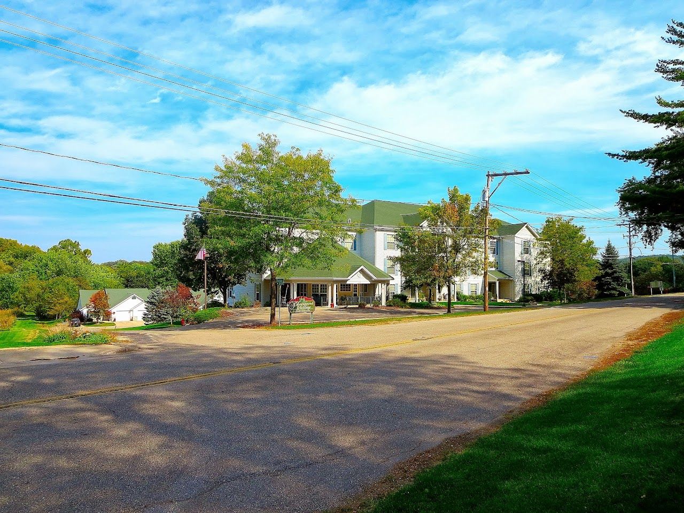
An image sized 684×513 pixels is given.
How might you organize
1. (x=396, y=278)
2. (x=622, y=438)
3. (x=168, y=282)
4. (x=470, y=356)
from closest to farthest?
(x=622, y=438) → (x=470, y=356) → (x=396, y=278) → (x=168, y=282)

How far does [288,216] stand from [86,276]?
60599mm

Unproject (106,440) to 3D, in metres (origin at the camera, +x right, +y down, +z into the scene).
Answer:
(-3.12, 2.43, 6.33)

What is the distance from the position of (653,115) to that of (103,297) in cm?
5243

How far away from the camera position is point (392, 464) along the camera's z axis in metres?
5.77

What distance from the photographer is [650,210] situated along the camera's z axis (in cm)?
2880

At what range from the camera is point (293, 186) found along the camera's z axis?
24.9m

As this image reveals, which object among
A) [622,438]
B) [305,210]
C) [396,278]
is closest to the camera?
[622,438]

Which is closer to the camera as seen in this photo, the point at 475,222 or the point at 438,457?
the point at 438,457

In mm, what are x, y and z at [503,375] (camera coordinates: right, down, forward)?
(3795, 2804, 11203)

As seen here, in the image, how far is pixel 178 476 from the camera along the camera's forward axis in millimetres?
5258

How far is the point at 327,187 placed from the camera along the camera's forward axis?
25.5 metres

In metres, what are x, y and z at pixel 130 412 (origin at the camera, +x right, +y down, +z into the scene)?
(-3.38, 2.49, 7.61)

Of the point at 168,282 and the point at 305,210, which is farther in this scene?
the point at 168,282

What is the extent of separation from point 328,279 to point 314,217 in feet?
64.0

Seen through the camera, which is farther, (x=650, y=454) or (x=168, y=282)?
(x=168, y=282)

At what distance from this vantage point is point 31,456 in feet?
18.8

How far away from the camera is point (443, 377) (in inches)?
427

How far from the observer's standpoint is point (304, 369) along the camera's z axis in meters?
11.4

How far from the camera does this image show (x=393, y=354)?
14000mm

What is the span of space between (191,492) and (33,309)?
70.3 meters

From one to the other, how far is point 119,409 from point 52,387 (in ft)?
8.24

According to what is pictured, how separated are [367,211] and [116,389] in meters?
45.0
